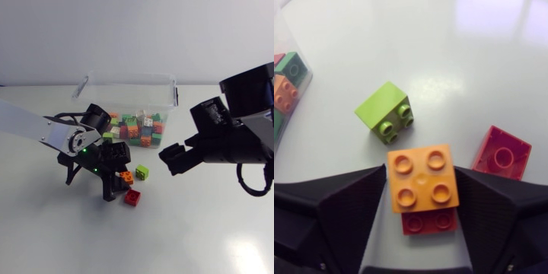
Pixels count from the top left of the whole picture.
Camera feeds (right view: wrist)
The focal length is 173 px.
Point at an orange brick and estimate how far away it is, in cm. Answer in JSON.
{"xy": [422, 179], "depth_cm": 7.7}
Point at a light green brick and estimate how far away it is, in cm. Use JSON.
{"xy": [386, 112], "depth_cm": 10.4}
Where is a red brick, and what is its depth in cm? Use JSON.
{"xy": [502, 153], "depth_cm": 9.8}
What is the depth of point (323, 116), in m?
0.146
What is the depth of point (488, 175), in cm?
7.2
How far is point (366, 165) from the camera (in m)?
0.123
